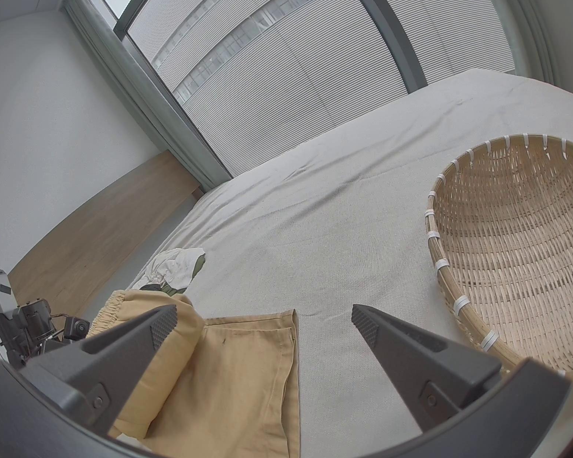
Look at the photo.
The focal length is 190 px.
Q: Has the spot at pixel (x=364, y=353) got more than 110mm of space between it and the camera?
A: yes
Q: Figure out whether the spot at pixel (x=379, y=159) or the spot at pixel (x=133, y=228) is nearer the camera. Answer in a sentence.
A: In this photo, of the spot at pixel (x=133, y=228) and the spot at pixel (x=379, y=159), the one closer to the camera is the spot at pixel (x=379, y=159).
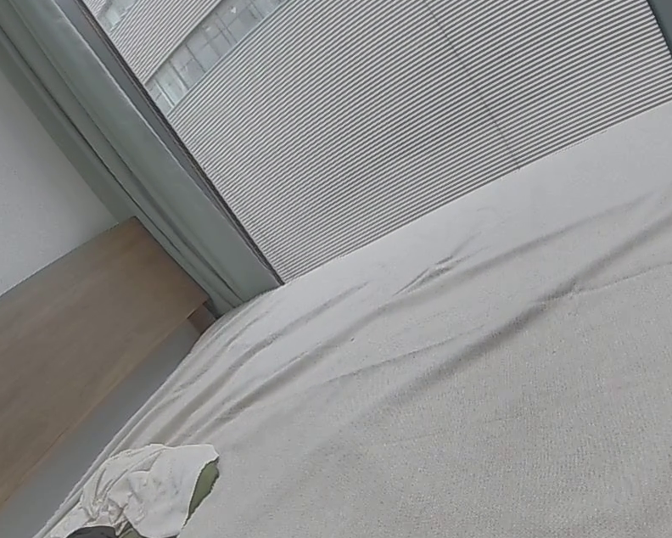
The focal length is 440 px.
Q: Has the spot at pixel (x=635, y=224) got more than 200mm of space between it and the camera?
A: yes
Q: Figure out whether the spot at pixel (x=355, y=131) or the spot at pixel (x=316, y=464) is nearer the camera. Answer in a sentence.
A: In this photo, of the spot at pixel (x=316, y=464) and the spot at pixel (x=355, y=131), the one closer to the camera is the spot at pixel (x=316, y=464).
